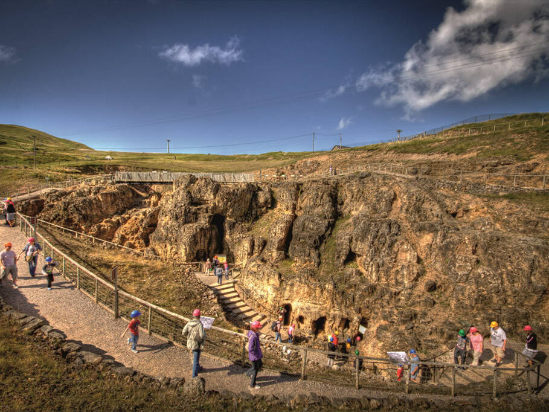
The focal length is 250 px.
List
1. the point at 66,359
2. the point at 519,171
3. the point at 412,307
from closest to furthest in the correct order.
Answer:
the point at 66,359 → the point at 412,307 → the point at 519,171

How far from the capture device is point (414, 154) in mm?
41906

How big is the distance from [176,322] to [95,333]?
4.38 meters

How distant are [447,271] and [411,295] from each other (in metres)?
2.99

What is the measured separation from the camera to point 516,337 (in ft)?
45.5

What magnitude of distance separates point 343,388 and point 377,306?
1231 cm

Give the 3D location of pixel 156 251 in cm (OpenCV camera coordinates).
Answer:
(-1387, 534, 2925)

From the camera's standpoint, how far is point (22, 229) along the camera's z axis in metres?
20.3

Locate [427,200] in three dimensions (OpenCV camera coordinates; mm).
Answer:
(13051, -490, 21328)

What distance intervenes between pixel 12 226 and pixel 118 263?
390 inches

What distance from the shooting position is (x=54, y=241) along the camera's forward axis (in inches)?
778

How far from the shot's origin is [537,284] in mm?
14727

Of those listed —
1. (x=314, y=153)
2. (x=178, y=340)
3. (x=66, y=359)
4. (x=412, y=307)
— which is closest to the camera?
(x=66, y=359)

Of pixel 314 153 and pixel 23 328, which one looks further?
pixel 314 153

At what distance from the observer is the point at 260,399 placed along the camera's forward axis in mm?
7043

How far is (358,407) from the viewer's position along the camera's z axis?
7.08 metres

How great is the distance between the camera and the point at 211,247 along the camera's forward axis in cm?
2909

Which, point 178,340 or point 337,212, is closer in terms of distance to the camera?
point 178,340

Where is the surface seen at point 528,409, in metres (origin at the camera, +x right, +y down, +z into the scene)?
(7.60, 6.09, 7.46)

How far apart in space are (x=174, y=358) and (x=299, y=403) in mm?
4374

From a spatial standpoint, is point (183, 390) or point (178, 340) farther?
point (178, 340)

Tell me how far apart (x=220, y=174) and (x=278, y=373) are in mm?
30451

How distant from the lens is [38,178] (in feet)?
139
